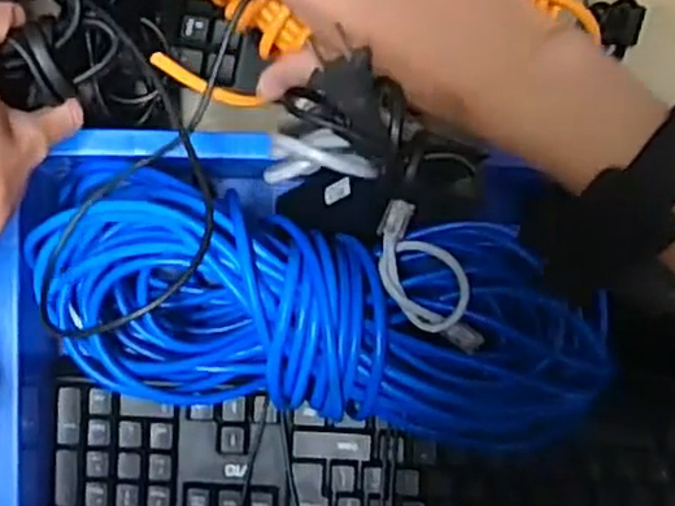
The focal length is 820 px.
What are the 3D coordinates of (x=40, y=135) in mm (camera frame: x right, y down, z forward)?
(-141, -55, 384)

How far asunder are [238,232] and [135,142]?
8.8 centimetres

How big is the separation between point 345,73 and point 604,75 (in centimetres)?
10.1

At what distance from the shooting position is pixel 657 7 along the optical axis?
55.0cm

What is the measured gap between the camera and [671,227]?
0.305m

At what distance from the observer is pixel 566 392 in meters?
0.446

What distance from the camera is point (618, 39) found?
535 mm

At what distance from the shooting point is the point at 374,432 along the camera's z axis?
1.571 feet

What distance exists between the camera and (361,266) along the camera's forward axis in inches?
16.83

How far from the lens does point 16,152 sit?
0.370m

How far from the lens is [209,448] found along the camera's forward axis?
48.6 centimetres

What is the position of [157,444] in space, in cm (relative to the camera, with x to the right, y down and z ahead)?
(-10.8, 11.5, 48.2)

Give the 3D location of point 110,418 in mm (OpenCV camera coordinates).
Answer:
(-136, 99, 481)

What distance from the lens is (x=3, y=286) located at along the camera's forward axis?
425mm
